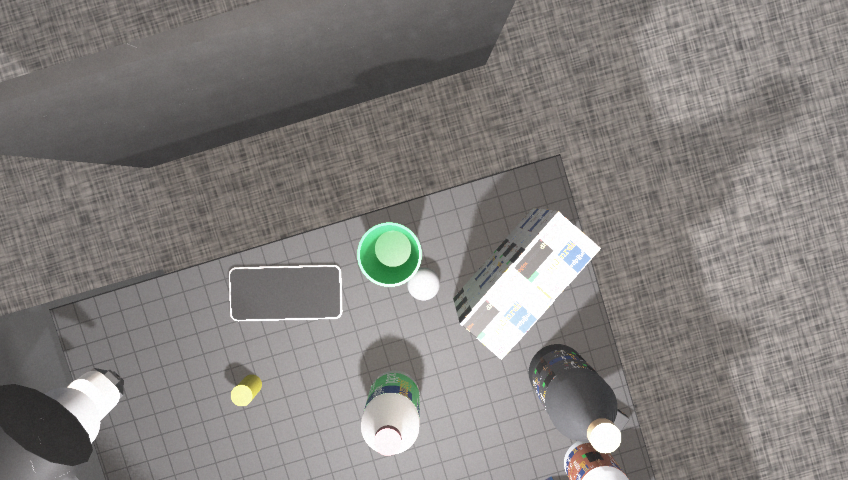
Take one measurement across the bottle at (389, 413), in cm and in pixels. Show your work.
Physical size ≈ 6.5 cm
Edges: (363, 413), (419, 413)
Size in pixels = 419 − 363 = 56 px
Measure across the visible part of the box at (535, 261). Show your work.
Physical size ≈ 16.0 cm
Edges: (472, 334), (571, 222)
Size in pixels = √((571 − 472)² + (334 − 222)²) = 149 px
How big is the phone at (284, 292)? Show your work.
Physical size ≈ 14.6 cm
Edges: (230, 294), (341, 291)
Size in pixels = √((341 − 230)² + (294 − 291)²) = 111 px
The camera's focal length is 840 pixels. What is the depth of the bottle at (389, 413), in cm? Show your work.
Depth = focal length × physical size / size in pixels = 840 × 6.5 / 56 = 97.5 cm
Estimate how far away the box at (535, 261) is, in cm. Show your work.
Depth = focal length × physical size / size in pixels = 840 × 16.0 / 149 = 90.2 cm
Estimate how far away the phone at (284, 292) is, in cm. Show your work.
Depth = focal length × physical size / size in pixels = 840 × 14.6 / 111 = 110.5 cm
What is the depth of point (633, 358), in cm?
175.5
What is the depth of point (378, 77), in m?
1.457
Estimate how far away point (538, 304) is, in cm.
89.3
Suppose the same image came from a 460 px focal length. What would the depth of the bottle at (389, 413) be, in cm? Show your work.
Depth = focal length × physical size / size in pixels = 460 × 6.5 / 56 = 53.4 cm
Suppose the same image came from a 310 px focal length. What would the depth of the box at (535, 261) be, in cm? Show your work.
Depth = focal length × physical size / size in pixels = 310 × 16.0 / 149 = 33.3 cm
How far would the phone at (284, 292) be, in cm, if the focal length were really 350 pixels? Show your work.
Depth = focal length × physical size / size in pixels = 350 × 14.6 / 111 = 46.0 cm
